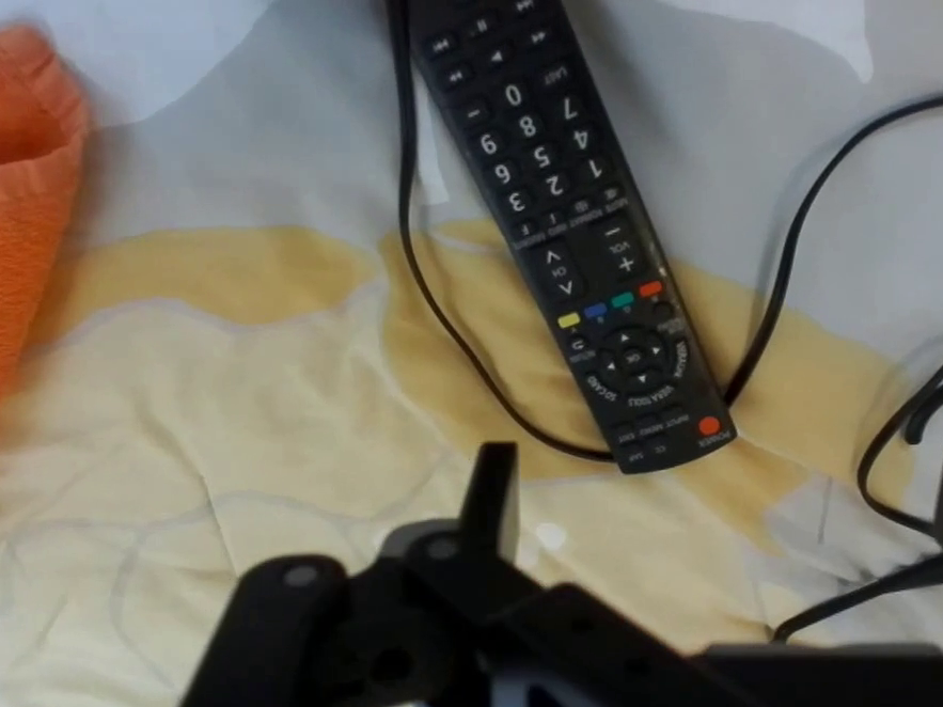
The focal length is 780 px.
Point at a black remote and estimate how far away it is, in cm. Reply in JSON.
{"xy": [578, 234], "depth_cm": 27.2}
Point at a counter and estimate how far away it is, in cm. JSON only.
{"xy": [210, 448], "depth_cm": 31.8}
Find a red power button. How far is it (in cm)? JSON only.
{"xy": [707, 425], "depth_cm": 30.6}
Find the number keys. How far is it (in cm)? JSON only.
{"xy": [540, 158], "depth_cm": 25.9}
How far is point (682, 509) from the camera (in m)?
0.34
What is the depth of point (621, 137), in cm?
27.1
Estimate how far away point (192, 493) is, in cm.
32.7
